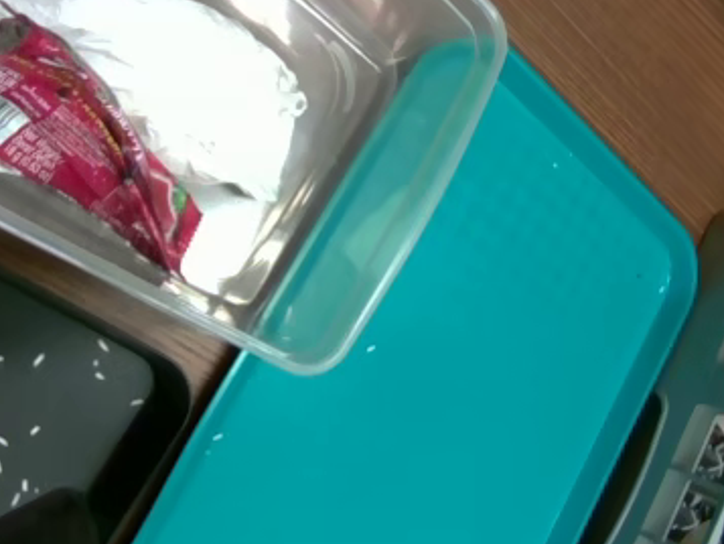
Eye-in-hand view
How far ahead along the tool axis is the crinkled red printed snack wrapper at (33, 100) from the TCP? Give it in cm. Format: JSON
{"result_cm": 18.7}
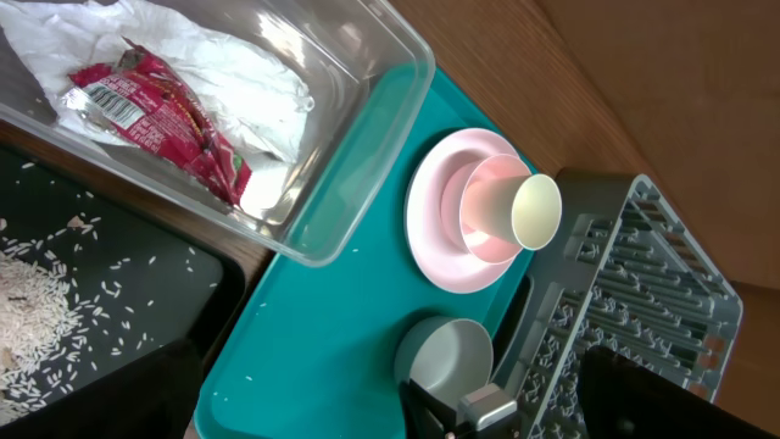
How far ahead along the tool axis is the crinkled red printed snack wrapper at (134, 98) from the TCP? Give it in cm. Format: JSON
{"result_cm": 17.9}
